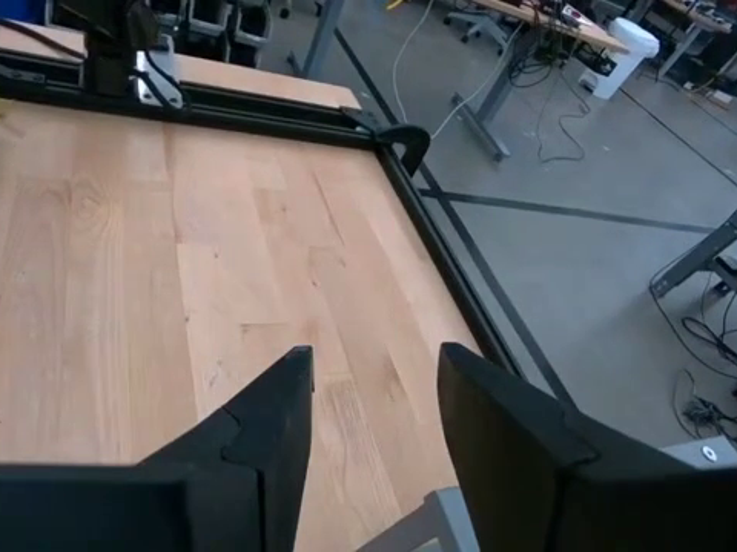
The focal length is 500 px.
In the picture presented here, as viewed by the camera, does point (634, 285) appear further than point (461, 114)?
No

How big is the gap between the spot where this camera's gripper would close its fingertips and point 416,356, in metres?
0.39

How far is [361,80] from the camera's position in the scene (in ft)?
9.97

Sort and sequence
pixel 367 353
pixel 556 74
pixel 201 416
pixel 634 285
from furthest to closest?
1. pixel 556 74
2. pixel 634 285
3. pixel 367 353
4. pixel 201 416

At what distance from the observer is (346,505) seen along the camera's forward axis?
364 millimetres

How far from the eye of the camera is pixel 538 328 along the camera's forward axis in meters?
2.05

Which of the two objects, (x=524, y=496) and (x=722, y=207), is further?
(x=722, y=207)

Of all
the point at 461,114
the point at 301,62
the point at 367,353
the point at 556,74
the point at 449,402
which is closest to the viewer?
the point at 449,402

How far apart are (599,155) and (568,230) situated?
1300 millimetres

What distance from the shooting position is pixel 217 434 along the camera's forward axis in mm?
64

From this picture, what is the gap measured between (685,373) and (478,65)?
287.5 centimetres

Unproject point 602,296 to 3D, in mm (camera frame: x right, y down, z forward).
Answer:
(1081, 97, 2411)

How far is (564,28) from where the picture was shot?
7.954 feet

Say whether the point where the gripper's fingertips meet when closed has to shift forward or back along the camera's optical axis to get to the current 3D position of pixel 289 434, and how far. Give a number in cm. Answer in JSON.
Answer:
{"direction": "back", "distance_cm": 3.6}

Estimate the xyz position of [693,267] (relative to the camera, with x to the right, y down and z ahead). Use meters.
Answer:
(1.562, -0.040, 2.539)

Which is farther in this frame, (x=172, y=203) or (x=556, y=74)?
(x=556, y=74)

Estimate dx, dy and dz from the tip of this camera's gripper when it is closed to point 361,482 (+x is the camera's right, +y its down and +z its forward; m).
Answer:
(-0.006, 0.139, 0.271)

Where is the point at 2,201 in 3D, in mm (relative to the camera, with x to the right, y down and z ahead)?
(-327, -67, 413)

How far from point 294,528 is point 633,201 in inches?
146.24

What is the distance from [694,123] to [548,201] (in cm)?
355.8

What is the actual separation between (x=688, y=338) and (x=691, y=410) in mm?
496

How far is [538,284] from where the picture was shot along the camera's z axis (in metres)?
2.26

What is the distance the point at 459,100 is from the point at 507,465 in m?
3.59

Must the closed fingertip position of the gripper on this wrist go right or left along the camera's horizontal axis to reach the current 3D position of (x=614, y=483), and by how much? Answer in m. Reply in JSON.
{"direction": "right", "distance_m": 0.025}

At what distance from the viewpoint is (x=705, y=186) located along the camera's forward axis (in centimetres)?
407.5

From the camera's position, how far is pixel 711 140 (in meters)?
5.13

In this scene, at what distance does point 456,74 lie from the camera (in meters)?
3.79
